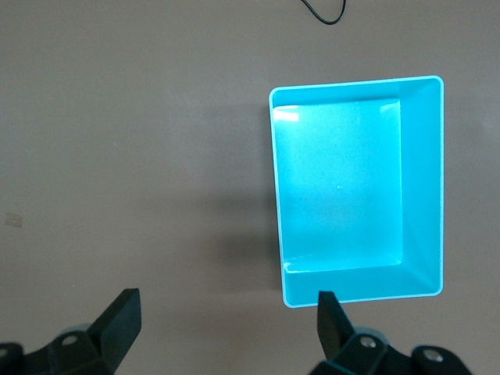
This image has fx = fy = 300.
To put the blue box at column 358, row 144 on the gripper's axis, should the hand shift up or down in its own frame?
It's up in the gripper's frame.
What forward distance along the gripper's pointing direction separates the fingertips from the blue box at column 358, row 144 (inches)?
I'd say 14.5in.
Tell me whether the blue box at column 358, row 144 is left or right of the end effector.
The answer is right.
